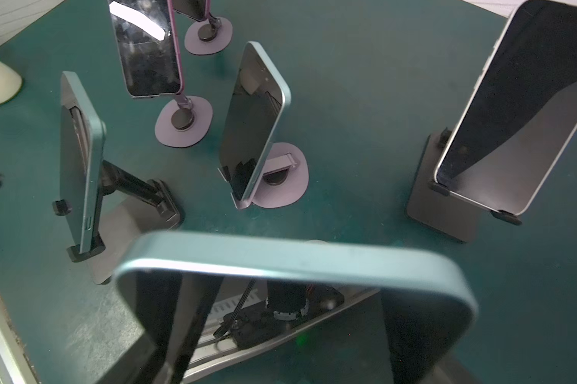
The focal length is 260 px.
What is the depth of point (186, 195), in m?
0.330
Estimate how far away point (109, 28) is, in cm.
47.9
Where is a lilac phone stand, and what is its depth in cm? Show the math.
Position in the image: (282, 182)
Edge pixels: (259, 206), (301, 152)
Size in pixels = √((301 - 259)² + (206 - 152)²) = 68 px
Physical size ≈ 8.5 cm
Depth = focal length × physical size / size in pixels = 260 × 8.5 / 68 = 32.5 cm
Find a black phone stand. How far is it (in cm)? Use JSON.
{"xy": [448, 214], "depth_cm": 28.2}
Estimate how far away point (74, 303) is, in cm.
29.0
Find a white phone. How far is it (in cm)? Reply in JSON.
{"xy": [550, 65], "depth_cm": 18.9}
